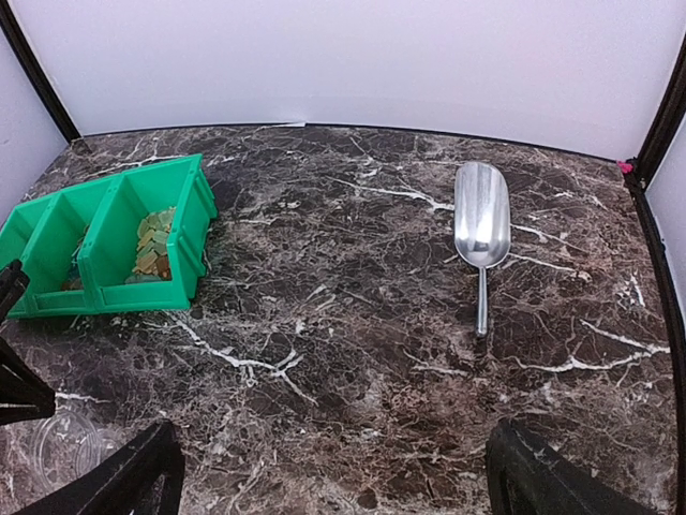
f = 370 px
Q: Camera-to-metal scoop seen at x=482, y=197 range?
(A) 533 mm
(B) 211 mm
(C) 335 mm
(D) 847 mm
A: (C) 335 mm
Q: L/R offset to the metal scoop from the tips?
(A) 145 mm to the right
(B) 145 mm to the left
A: (A) 145 mm to the right
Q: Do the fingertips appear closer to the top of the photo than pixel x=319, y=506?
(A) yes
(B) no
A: (A) yes
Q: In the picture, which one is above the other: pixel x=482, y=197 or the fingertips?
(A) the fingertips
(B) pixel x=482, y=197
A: (B) pixel x=482, y=197
